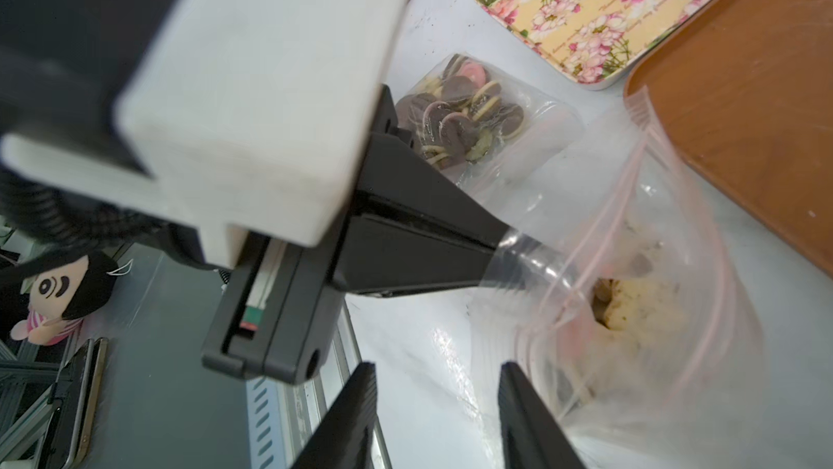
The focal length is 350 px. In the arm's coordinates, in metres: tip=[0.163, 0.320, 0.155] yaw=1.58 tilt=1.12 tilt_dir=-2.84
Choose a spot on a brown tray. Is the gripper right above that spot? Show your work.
Brown tray: pixel (794, 84)
Spot straight below the gripper: (564, 411)
Offset right in the image ~ 0.160 m
Offset up in the image ~ 0.150 m
Image right, in the arm's axes = (cos(yaw), sin(yaw)) = (cos(1.58), sin(1.58)) = (-0.009, 1.000)
Image up, in the arm's axes = (-sin(yaw), cos(yaw)) = (-1.000, -0.009)
Move = offset right * image right + offset up * image up = 0.160 * (-0.009, 1.000) + 0.150 * (-1.000, -0.009) = (-0.151, 0.159) m
Goal = tip + move = (0.163, 0.320) + (-0.151, 0.159) = (0.012, 0.479) m
Distance to move = sqrt((-0.151)**2 + 0.159**2) = 0.219 m
Lined up (within 0.02 m)? 0.219 >= 0.02, so no
